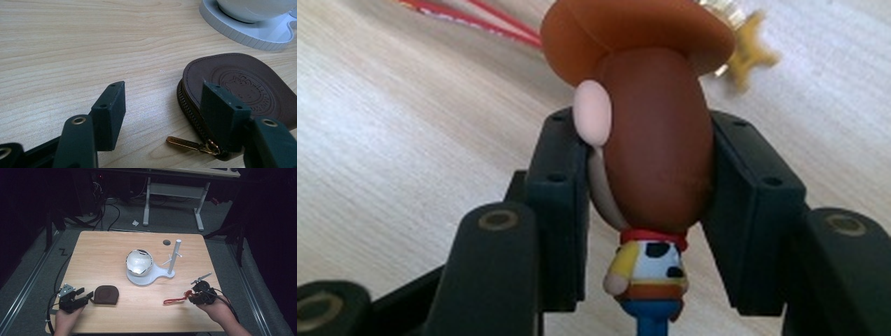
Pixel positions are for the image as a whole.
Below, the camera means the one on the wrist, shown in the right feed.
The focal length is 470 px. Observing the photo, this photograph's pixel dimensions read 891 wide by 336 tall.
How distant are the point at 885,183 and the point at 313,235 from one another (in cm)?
20.6

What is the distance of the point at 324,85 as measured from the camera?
16.8 centimetres

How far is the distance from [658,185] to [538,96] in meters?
0.093

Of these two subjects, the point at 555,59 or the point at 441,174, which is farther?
the point at 441,174

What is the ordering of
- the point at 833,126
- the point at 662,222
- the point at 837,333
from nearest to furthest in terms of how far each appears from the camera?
1. the point at 837,333
2. the point at 662,222
3. the point at 833,126

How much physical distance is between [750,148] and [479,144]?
0.349 feet

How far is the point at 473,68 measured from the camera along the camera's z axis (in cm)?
16.7

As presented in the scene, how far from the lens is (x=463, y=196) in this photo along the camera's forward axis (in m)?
0.170

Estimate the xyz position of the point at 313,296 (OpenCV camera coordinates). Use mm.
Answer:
(-36, 16, 63)

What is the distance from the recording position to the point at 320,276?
0.562 ft

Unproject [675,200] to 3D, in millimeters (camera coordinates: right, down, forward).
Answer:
(15, 6, 85)

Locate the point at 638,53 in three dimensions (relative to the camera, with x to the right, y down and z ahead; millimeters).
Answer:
(9, -23, 94)

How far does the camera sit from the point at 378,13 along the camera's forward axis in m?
0.166

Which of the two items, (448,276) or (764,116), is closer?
(448,276)

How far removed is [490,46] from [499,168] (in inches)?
1.71

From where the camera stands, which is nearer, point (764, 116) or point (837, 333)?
point (837, 333)

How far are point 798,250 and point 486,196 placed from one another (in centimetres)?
11.9

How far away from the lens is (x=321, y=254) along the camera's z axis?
17.1cm

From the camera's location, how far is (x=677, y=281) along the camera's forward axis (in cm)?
8.3

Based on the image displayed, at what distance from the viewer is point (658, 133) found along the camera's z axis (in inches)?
3.41

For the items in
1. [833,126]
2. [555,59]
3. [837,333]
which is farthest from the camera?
[833,126]

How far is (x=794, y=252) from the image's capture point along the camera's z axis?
7.5 cm

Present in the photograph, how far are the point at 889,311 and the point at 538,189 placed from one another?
51 mm
